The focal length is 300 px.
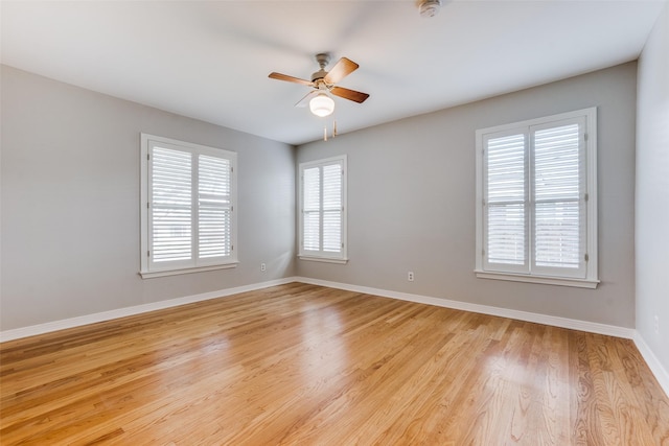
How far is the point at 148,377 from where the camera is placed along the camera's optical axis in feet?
7.33

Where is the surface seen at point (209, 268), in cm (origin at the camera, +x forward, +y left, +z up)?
(460, 194, -71)

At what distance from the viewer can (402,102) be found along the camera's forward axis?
3.92 meters

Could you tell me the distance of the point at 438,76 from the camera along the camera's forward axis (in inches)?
126

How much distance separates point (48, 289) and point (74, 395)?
184 centimetres

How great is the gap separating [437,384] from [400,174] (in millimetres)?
3137

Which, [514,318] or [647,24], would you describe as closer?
[647,24]

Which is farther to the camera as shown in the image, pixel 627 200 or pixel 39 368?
pixel 627 200

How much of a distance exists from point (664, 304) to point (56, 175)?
5.66 meters

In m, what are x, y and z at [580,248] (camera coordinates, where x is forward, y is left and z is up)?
(3.16, -2.62, -0.27)

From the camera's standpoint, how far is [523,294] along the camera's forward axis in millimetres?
3521

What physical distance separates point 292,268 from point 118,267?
116 inches

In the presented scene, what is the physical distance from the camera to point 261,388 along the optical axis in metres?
2.09

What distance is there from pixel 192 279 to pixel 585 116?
17.4ft

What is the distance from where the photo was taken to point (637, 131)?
2.85 m

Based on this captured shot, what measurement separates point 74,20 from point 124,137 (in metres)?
1.68

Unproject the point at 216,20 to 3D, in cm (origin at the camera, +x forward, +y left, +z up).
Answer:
(232, 92, 159)

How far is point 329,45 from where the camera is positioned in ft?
8.64

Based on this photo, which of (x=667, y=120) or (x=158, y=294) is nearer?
(x=667, y=120)

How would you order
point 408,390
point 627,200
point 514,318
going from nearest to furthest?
point 408,390 → point 627,200 → point 514,318

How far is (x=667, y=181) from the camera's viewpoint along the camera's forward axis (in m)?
2.06

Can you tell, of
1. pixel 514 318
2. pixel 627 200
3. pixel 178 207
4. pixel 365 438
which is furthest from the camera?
pixel 178 207

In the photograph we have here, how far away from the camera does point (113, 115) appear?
3.67m
